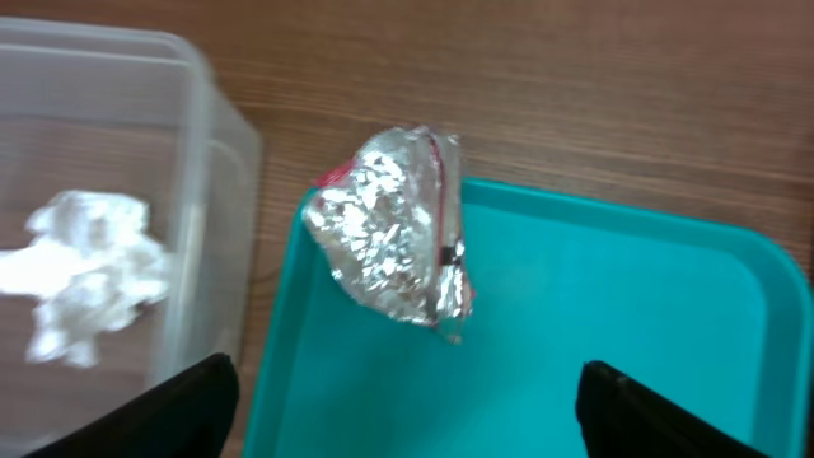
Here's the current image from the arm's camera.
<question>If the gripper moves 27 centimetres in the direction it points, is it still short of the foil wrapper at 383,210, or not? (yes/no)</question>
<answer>no</answer>
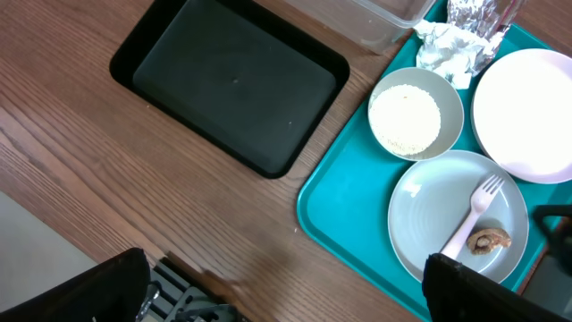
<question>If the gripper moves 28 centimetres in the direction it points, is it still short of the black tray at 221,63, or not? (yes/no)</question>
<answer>yes</answer>
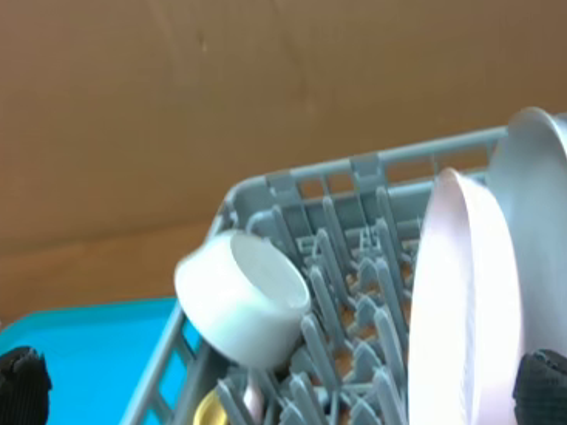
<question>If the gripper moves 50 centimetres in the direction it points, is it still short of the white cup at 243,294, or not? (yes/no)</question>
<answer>no</answer>
